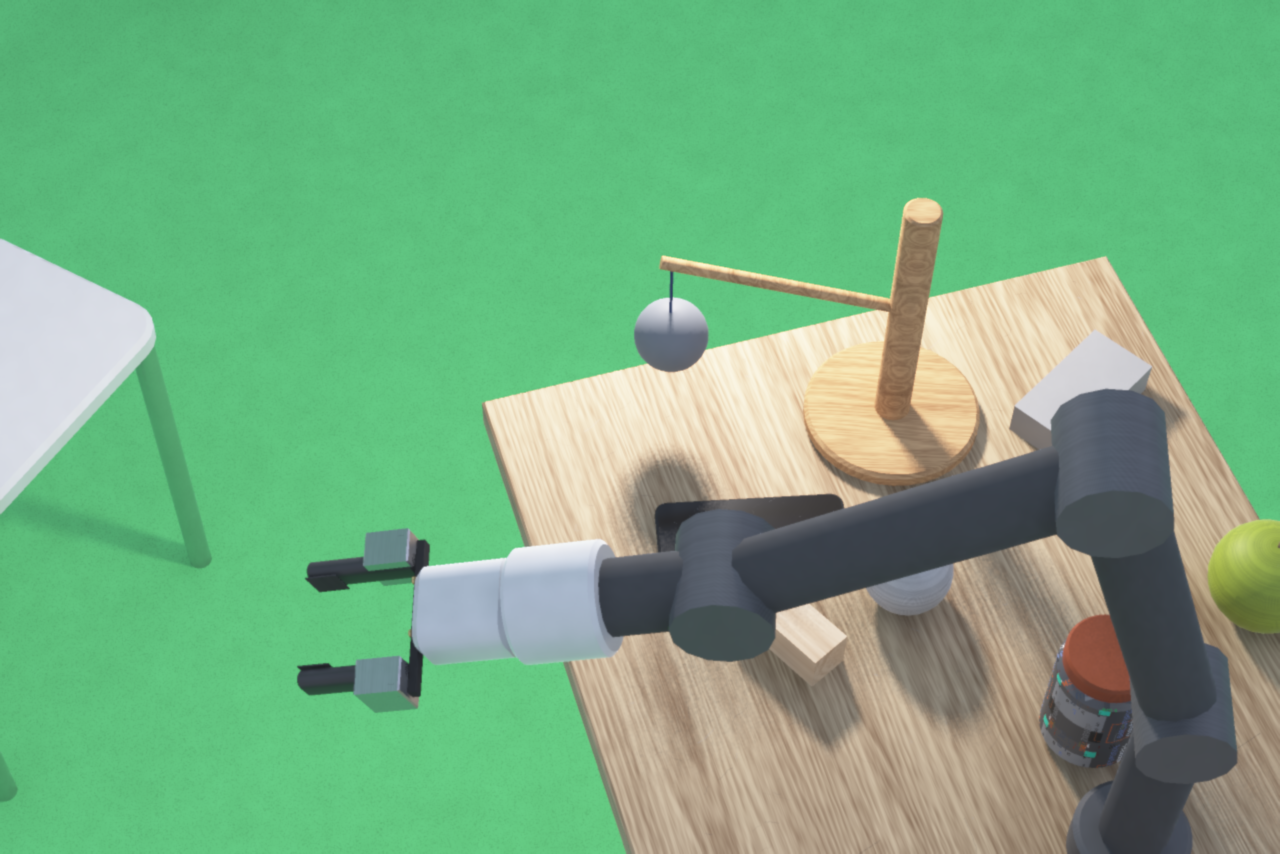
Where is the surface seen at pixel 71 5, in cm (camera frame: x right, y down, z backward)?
(-88.8, -65.9, -338.2)

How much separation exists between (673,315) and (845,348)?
0.20 m

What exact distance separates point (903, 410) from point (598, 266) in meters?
1.42

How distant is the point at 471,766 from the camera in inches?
101.44

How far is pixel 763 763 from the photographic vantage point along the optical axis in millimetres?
1522

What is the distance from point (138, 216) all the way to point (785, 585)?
209.4cm

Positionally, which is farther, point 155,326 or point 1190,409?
point 155,326

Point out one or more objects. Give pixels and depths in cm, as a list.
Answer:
- jar (1088,697): 145.5 cm

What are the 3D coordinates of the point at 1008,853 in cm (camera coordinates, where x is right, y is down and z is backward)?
(25.2, 29.2, -148.1)

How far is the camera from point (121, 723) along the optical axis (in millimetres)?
2608

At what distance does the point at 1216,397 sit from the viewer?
292.5cm

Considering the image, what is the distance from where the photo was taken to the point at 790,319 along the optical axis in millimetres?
3003

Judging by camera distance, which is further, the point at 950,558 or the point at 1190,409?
the point at 1190,409

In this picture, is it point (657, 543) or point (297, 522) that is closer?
point (657, 543)

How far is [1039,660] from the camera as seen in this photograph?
62.00 inches

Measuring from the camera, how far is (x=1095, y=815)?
1.46 metres

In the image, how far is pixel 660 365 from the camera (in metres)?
1.63

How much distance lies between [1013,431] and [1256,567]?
0.779 ft
